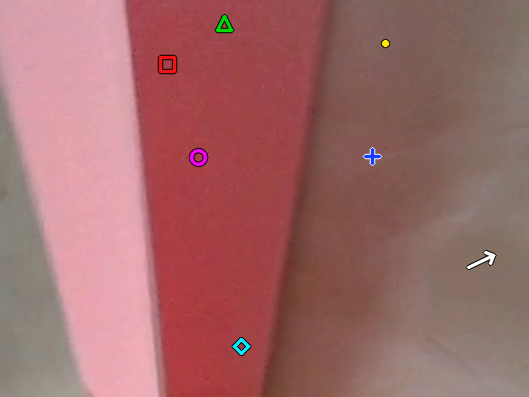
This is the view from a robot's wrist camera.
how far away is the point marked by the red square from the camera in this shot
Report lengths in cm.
15.2
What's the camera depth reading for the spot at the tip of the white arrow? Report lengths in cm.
11.7
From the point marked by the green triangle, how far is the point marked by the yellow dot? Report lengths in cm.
3.4
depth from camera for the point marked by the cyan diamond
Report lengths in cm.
14.7
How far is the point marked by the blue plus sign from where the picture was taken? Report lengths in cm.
12.9
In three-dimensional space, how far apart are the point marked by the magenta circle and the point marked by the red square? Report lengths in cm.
2.1
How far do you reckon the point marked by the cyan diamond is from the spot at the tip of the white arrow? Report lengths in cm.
5.4
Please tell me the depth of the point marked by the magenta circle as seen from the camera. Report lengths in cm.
14.9
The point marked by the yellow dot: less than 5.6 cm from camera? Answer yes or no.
no
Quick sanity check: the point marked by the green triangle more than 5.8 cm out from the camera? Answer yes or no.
yes
